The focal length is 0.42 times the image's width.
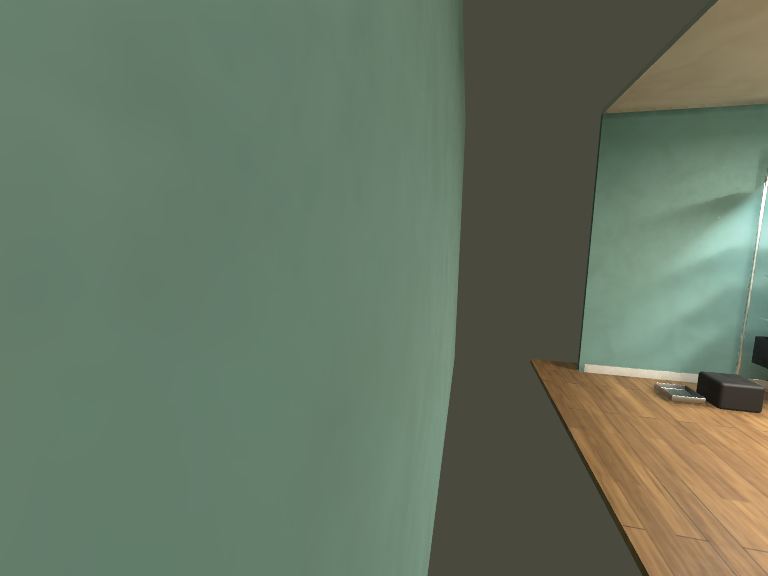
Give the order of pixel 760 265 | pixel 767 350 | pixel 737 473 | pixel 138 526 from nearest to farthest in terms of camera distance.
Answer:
pixel 138 526, pixel 737 473, pixel 767 350, pixel 760 265

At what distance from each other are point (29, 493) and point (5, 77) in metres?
0.094

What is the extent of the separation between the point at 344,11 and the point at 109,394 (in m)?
0.289

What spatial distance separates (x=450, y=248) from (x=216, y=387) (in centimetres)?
188.5

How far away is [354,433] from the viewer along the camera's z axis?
33.4cm

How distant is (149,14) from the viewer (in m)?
0.106

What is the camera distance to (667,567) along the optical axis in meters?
1.480

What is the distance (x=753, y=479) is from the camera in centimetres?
206.3

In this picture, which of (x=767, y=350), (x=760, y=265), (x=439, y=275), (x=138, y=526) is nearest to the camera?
(x=138, y=526)

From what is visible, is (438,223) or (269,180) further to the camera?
(438,223)

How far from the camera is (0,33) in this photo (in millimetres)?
73

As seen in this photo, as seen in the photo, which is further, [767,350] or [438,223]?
[767,350]

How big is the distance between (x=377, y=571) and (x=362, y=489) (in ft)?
0.633

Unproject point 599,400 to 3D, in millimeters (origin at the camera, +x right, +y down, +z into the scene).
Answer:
(1932, 1009, 3094)

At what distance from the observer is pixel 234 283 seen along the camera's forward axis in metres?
0.151

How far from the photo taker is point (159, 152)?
11.2 cm

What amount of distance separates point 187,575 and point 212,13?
21.4 centimetres

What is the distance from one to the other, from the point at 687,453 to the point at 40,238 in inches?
128.88

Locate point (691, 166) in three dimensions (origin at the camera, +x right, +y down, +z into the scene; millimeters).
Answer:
(2991, -1182, 3356)

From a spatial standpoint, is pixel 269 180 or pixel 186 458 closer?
pixel 186 458

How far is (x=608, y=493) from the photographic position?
75.61 inches

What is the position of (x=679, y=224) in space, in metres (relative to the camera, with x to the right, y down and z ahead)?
(2.942, -0.632, 3.435)

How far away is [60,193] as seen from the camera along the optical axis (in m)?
0.085
